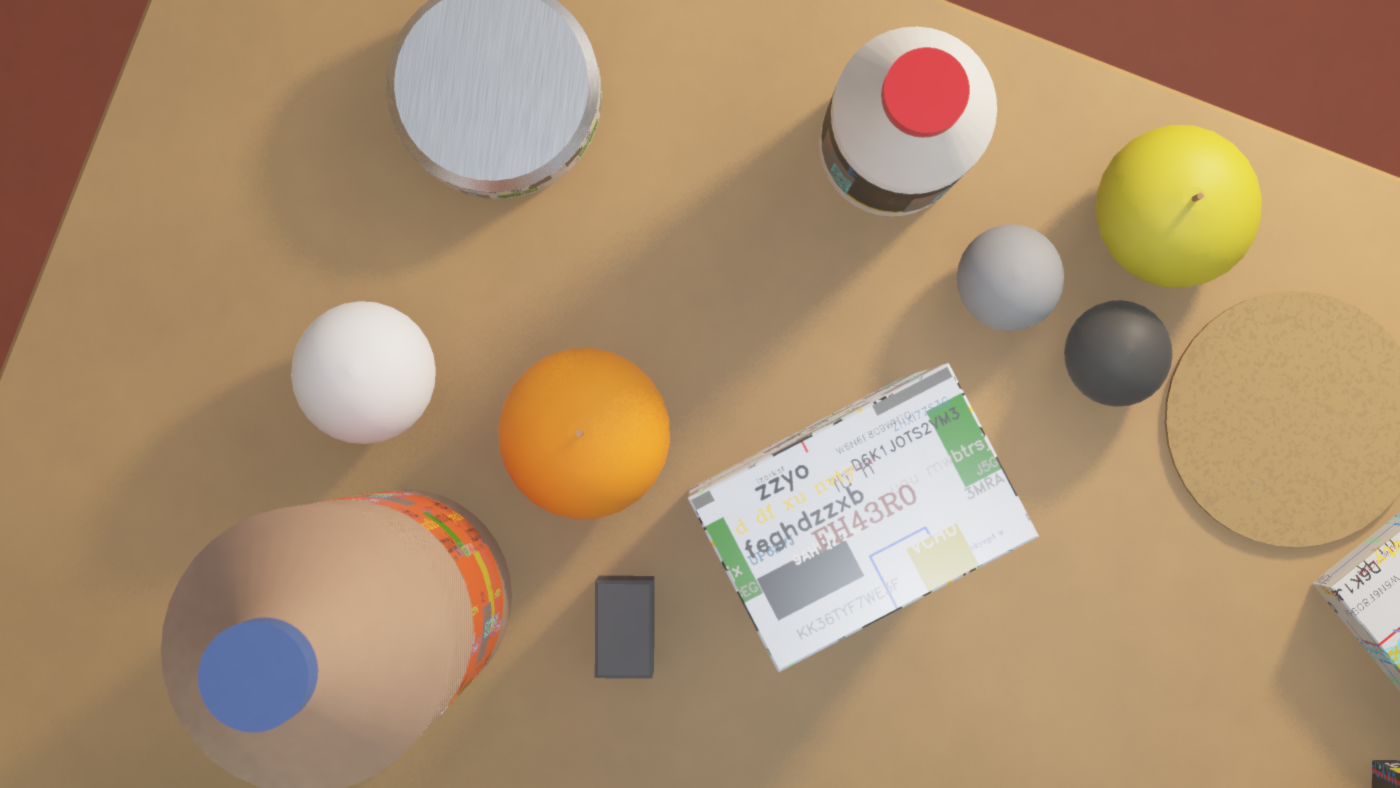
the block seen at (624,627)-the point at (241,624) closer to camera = the point at (241,624)
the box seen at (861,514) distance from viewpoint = 29.5 inches
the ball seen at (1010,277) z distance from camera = 34.6 inches
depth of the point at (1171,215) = 34.0 inches
